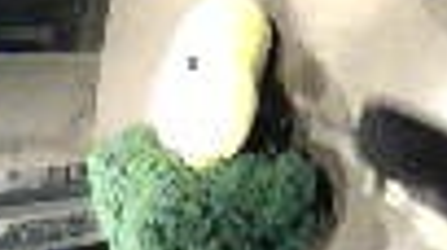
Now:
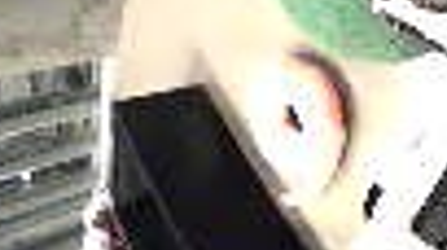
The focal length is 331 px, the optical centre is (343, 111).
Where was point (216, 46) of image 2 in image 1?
hidden
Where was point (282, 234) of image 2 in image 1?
out of view
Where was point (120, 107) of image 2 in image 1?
out of view
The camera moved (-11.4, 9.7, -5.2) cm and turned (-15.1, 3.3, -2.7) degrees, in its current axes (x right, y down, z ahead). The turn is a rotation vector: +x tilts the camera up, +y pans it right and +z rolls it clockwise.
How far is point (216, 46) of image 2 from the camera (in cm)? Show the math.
Same point in image 1: hidden, so can't triangulate
Depth by eye ≈ 44.3 cm
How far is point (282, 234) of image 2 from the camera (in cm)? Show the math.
Same point in image 1: out of view, so can't triangulate
Depth by eye ≈ 40.6 cm
